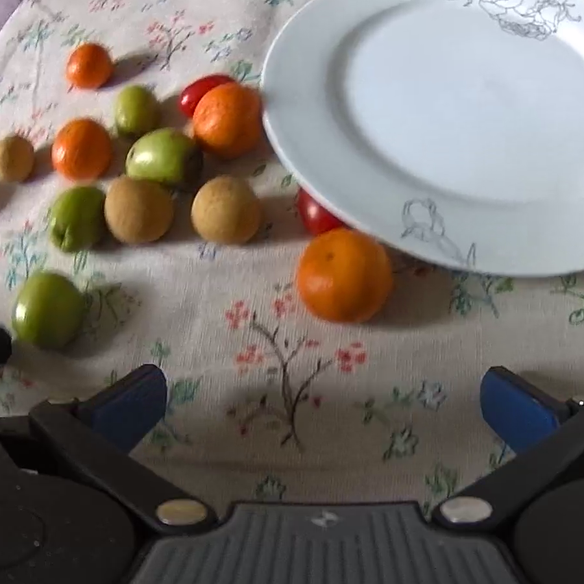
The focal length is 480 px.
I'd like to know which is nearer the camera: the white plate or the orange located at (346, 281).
orange

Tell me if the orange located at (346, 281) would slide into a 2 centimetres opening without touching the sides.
no

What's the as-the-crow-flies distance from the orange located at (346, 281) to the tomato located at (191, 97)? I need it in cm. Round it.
13

